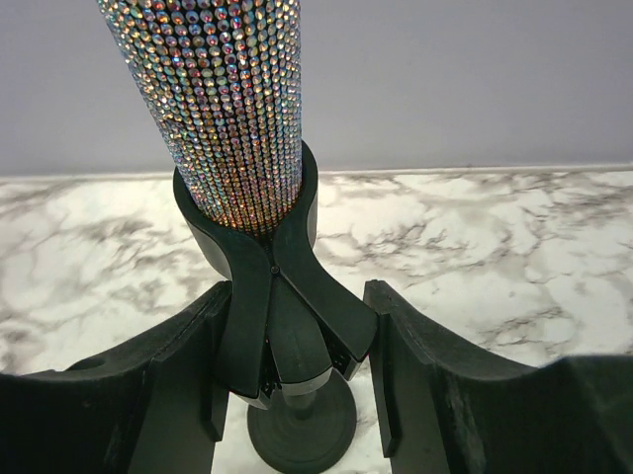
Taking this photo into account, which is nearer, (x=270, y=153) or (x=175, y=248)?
(x=270, y=153)

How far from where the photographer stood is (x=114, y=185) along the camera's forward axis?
54.0cm

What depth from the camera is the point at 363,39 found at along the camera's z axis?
1.178 ft

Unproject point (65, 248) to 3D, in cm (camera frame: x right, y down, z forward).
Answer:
(-33.0, 1.2, 50.1)

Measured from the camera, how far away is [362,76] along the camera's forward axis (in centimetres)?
39.9

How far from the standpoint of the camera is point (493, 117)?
0.449m

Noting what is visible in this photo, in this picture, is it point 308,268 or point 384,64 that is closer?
point 308,268

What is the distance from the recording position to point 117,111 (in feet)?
1.460

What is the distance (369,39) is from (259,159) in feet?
1.026

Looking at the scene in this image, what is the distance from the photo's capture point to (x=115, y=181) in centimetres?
54.3

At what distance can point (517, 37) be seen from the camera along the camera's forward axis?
1.164 ft

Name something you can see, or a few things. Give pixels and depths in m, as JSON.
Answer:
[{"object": "rhinestone-covered microphone", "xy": [228, 110], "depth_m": 0.086}, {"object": "round-based stand", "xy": [302, 430], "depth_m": 0.376}]

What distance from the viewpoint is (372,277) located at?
46.2cm

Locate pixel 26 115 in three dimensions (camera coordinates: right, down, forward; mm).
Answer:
(-344, -146, 450)

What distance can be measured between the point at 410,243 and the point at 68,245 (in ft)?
1.448

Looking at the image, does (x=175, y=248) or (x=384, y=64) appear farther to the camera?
(x=175, y=248)

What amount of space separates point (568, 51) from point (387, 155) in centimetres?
22.0

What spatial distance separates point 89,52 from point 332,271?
1.114ft
